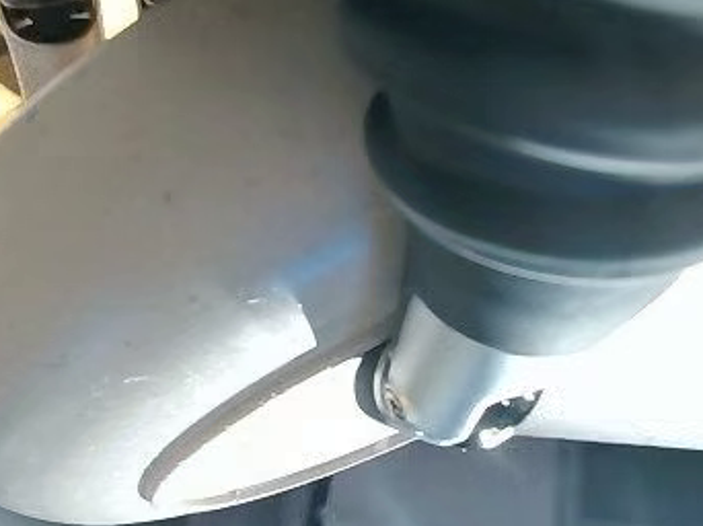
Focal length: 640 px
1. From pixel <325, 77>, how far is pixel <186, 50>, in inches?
0.7 in
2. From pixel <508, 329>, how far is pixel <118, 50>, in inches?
2.3 in
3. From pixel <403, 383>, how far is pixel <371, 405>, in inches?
0.5 in
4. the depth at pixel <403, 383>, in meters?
0.098 m
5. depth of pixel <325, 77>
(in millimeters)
77 mm
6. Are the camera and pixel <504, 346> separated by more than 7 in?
Nope
